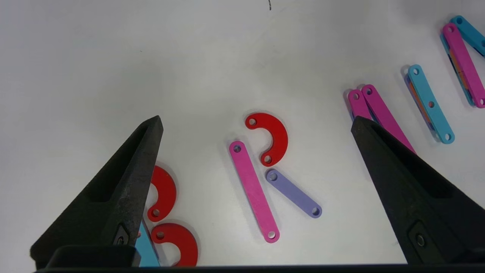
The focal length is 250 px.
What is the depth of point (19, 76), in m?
0.285
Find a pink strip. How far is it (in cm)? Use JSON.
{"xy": [250, 181], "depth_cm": 29.7}
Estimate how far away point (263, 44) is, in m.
0.321
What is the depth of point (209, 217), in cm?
30.0
